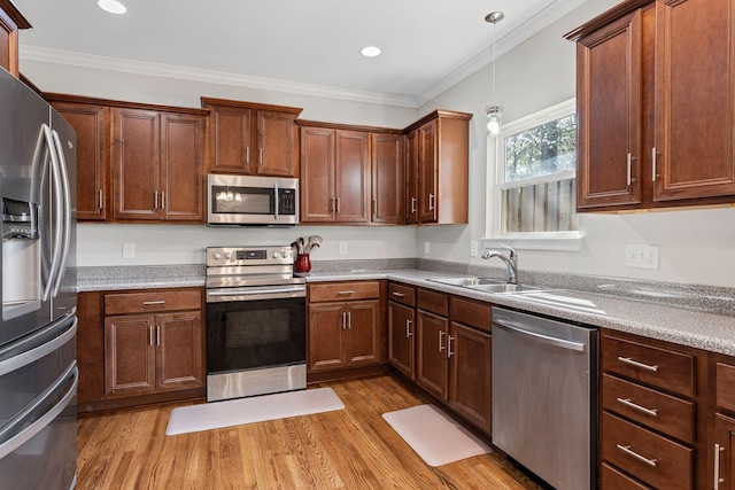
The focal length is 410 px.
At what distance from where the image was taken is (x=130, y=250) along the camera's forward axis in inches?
134

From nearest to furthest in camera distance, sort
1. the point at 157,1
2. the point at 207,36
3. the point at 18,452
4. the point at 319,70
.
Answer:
the point at 18,452 < the point at 157,1 < the point at 207,36 < the point at 319,70

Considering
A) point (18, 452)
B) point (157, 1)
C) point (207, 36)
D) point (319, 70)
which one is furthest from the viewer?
point (319, 70)

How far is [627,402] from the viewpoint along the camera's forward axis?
1.55 metres

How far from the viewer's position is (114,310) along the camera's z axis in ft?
9.41

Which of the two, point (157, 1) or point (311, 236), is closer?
point (157, 1)

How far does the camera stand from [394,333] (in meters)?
3.51

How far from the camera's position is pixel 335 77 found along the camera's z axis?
3.74m

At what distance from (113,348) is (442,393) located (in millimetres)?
2308

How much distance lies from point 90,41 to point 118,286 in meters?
1.83

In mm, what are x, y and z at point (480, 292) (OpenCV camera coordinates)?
(652, 271, 2363)

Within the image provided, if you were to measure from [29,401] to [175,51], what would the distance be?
8.94 ft

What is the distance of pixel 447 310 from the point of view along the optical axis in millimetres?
2709

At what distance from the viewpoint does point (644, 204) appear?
1763 mm

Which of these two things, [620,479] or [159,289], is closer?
[620,479]

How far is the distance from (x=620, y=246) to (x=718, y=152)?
797mm

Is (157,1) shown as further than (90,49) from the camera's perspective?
No

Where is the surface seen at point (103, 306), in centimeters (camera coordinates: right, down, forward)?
(-183, 43, 285)

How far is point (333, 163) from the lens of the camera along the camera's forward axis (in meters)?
3.75

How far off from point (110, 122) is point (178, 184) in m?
0.64

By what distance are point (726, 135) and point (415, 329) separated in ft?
7.16

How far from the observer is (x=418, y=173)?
3.68 m

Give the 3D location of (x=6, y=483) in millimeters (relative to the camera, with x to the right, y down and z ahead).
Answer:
(-1140, 754, 1295)
